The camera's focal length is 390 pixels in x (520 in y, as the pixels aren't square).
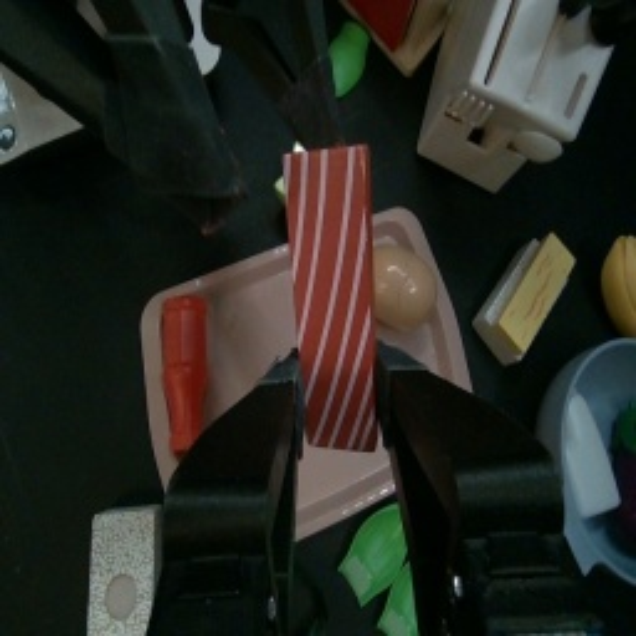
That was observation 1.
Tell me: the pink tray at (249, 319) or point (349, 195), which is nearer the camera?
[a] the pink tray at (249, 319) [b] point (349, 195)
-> [b]
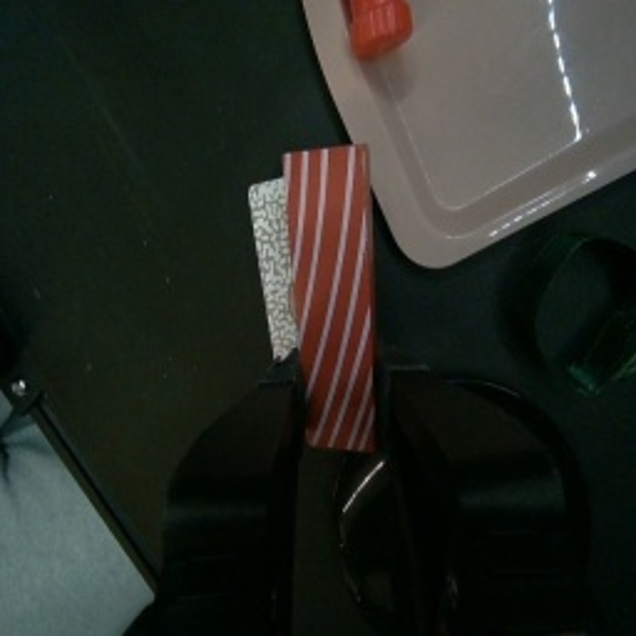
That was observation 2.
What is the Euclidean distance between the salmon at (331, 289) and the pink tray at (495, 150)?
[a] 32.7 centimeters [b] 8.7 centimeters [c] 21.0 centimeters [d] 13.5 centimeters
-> [b]
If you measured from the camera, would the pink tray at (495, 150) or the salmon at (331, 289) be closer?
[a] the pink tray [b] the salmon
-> [b]
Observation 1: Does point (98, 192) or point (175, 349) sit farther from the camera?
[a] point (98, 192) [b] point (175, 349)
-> [a]
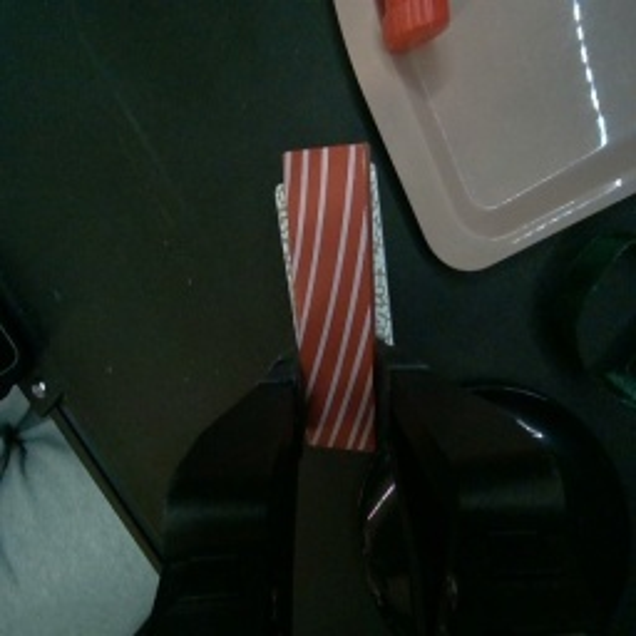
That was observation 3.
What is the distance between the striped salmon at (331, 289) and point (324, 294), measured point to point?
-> 0.3 centimeters
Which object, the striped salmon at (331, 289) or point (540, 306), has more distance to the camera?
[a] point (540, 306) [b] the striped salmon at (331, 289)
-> [a]
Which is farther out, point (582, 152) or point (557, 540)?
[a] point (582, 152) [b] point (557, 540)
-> [a]
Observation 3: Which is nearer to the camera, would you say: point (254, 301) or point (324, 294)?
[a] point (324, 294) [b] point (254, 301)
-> [a]
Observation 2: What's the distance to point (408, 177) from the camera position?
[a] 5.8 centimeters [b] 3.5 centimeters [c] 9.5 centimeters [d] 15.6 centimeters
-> [d]
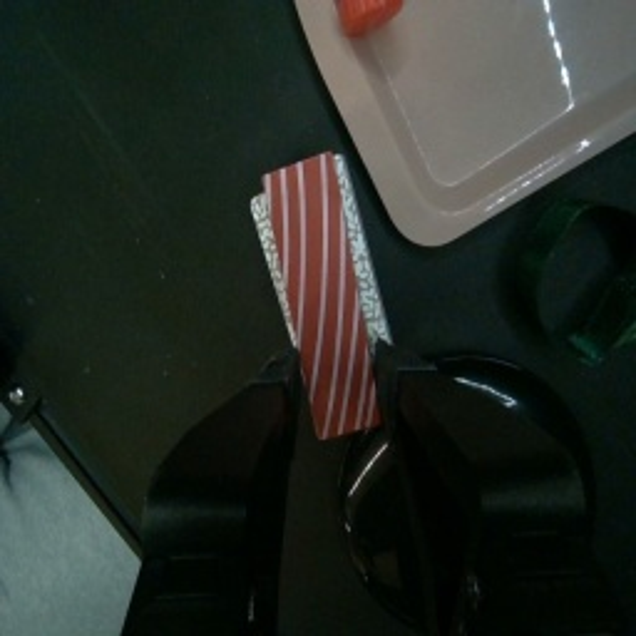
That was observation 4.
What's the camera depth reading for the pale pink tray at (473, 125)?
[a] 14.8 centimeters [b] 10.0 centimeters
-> [a]
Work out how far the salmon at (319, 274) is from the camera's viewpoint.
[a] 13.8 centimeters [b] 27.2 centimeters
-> [a]
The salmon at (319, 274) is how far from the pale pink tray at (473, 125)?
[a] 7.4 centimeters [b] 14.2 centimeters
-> [a]
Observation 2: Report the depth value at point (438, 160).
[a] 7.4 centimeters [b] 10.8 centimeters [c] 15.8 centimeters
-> [c]
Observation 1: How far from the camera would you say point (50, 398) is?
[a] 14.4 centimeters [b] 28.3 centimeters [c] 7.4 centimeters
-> [b]
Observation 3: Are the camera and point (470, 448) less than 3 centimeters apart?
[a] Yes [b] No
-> [b]
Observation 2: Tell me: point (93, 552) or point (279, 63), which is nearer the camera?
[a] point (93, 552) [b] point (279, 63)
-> [b]
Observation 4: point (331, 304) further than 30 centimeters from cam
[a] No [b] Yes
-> [a]
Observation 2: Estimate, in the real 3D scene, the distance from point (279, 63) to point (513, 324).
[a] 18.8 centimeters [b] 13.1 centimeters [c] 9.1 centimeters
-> [b]
